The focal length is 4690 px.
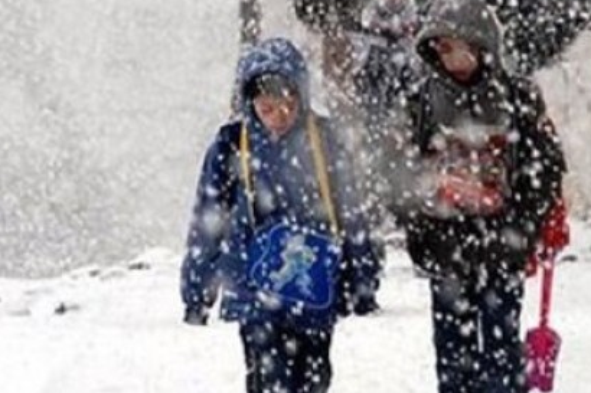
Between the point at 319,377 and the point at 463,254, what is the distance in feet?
2.71

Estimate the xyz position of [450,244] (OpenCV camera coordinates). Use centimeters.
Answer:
(48, 15, 1438)

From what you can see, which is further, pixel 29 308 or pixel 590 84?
pixel 590 84

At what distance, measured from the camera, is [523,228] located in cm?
1431

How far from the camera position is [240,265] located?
48.6 ft

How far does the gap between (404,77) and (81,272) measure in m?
19.9

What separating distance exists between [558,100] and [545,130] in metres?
33.8

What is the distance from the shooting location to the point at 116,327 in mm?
26693

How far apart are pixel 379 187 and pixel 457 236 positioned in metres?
0.45

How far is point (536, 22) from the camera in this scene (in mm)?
36242

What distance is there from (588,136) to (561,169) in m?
28.6

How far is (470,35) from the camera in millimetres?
14192

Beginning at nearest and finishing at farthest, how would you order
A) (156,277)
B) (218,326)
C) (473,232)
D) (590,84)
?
(473,232)
(218,326)
(156,277)
(590,84)

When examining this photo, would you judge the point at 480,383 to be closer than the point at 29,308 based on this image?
Yes

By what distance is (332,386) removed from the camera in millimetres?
20318

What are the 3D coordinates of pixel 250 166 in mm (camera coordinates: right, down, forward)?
(-144, -96, 14828)

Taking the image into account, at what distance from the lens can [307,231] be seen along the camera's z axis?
579 inches

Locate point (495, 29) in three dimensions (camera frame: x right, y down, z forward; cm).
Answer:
(61, -51, 1439)

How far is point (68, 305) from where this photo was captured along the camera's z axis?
96.1 feet

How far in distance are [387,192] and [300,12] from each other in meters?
20.2

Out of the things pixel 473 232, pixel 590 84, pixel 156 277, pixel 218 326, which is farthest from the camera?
pixel 590 84

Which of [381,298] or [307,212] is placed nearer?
[307,212]

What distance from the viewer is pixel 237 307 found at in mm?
14776
